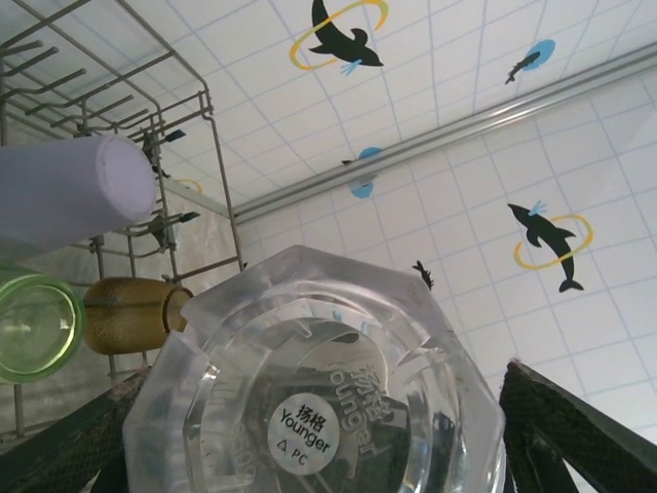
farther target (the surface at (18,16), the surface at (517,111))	surface at (517,111)
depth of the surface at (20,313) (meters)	0.227
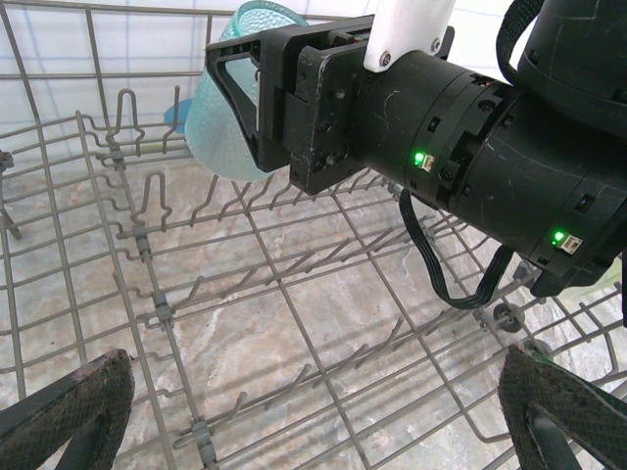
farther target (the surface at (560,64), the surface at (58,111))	surface at (58,111)
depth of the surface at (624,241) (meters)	0.125
